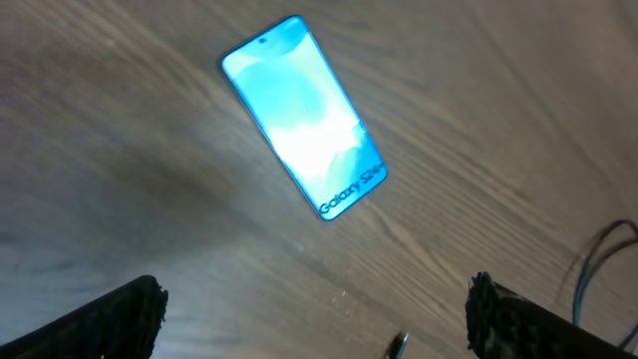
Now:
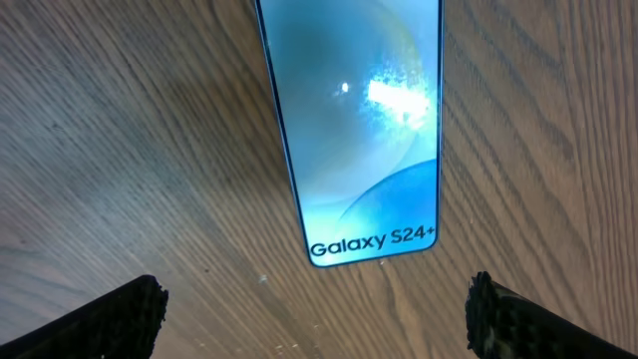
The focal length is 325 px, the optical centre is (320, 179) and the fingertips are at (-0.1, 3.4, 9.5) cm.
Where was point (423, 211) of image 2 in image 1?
[370, 156]
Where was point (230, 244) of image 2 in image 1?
[271, 234]
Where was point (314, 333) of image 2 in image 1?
[351, 277]
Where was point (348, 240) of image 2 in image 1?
[338, 194]
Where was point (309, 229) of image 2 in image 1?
[312, 196]
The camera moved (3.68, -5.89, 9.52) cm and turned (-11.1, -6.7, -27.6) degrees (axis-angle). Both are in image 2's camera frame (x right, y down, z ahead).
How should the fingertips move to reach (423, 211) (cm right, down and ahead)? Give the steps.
Same point in image 1: (370, 156)
Lens distortion: small
With the camera's turn undone = (370, 156) rotated by (11.1, 6.7, 27.6) degrees = (431, 129)
Parallax in y = 129 - 211 = -82 px
Pixels from centre = 129 - 179 = -50 px
Depth = (focal length * move down - pixels from centre * move ahead) / parallax = (325 * (-5.89) - (-50) * 9.52) / (-82) = (-1914.25 - (-476)) / (-82) = -1438.25 / (-82) = 17.5 cm
Right of the camera = (x - centre x) * depth / focal length = (423 - 320) * 17.5 / 325 = 5.5 cm
Down from the camera = (y - centre y) * depth / focal length = (211 - 179) * 17.5 / 325 = 1.7 cm
From the fingertips = (right, down, depth) - fingertips = (5.5, 1.7, 17.5) - (-0.1, 3.4, 9.5) = (5.6, -1.7, 8.0) cm
Would closing now pinch that exact spot? no
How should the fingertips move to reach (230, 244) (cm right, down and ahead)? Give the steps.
Same point in image 1: (271, 234)
Lens distortion: small
With the camera's turn undone = (271, 234) rotated by (11.1, 6.7, 27.6) degrees = (304, 153)
Parallax in y = 153 - 244 = -91 px
Pixels from centre = 153 - 179 = -26 px
Depth = (focal length * move down - pixels from centre * move ahead) / parallax = (325 * (-5.89) - (-26) * 9.52) / (-91) = (-1914.25 - (-247.52)) / (-91) = -1666.73 / (-91) = 18.3 cm
Right of the camera = (x - centre x) * depth / focal length = (230 - 320) * 18.3 / 325 = -5.1 cm
Down from the camera = (y - centre y) * depth / focal length = (244 - 179) * 18.3 / 325 = 3.7 cm
From the fingertips = (right, down, depth) - fingertips = (-5.1, 3.7, 18.3) - (-0.1, 3.4, 9.5) = (-5.0, 0.3, 8.8) cm
Would closing now pinch that exact spot? no
